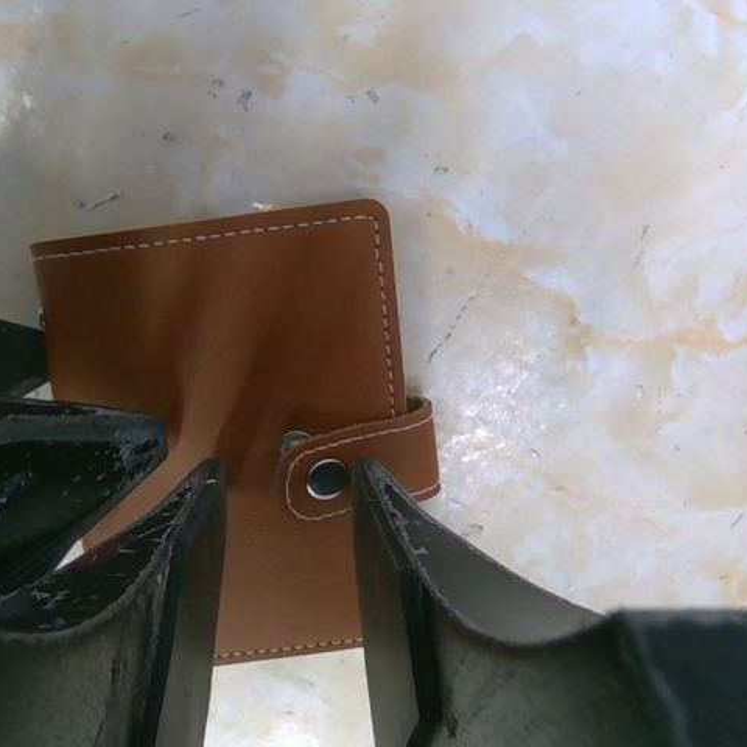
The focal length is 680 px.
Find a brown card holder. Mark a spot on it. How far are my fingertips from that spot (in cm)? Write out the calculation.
Where the fingertips would meet: at (289, 471), depth ≈ 14.9 cm
Brown card holder: at (223, 312), depth ≈ 14.4 cm
Forward = object depth - fingertip depth = 14.4 - 14.9 = -0.5 cm
Right of the fingertips ≈ -1.4 cm
Down from the fingertips ≈ -3.4 cm
Total distance = sqrt(forward^2 + right^2 + down^2) = sqrt((-0.5)^2 + (-1.4)^2 + (-3.4)^2) = 3.7 cm
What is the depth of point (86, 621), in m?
0.063
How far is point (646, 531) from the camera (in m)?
0.167
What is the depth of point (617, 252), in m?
0.153
